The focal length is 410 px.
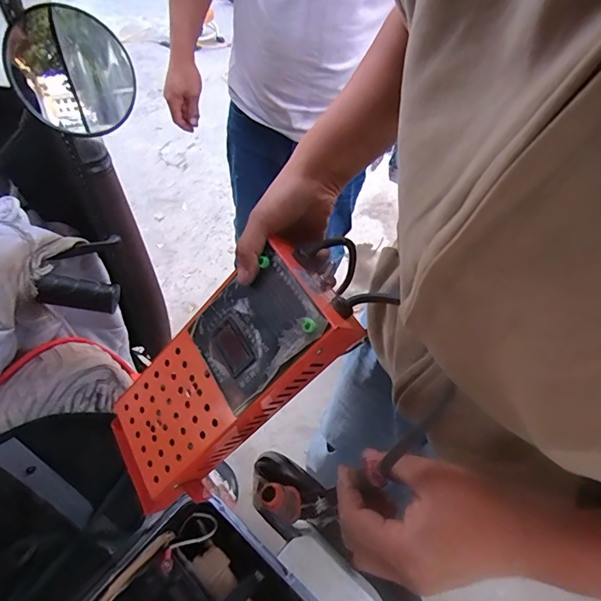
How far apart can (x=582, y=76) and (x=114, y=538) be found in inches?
27.73

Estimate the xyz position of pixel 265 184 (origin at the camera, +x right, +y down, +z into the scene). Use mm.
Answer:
(-97, -319, 1128)

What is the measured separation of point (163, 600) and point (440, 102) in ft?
2.475

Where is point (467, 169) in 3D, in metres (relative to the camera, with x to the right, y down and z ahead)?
(0.074, -0.058, 0.183)

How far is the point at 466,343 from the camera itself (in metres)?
0.202

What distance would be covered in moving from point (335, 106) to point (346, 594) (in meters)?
0.929

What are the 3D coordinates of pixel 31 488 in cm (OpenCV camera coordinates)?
(-31.7, 22.2, 48.3)

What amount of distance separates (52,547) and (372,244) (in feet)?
5.283

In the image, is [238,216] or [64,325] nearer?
[64,325]

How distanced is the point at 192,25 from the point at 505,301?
85.9cm

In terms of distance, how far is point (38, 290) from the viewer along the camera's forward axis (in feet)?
1.425

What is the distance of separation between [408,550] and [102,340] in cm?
55.0

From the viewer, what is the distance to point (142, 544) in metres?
0.626

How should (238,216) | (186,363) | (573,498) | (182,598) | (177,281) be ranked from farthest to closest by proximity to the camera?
(177,281)
(238,216)
(182,598)
(186,363)
(573,498)

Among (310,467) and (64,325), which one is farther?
(310,467)

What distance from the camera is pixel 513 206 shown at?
0.516 feet

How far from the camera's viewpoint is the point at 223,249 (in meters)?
1.820

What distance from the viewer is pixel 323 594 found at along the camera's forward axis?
850 millimetres

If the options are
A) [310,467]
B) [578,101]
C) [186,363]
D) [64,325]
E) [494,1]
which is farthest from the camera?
[310,467]

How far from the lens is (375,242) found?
1.886m

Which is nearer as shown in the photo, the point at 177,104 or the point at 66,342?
the point at 66,342

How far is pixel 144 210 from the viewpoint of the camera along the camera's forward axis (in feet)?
6.535

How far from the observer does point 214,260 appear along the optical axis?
1.787 m
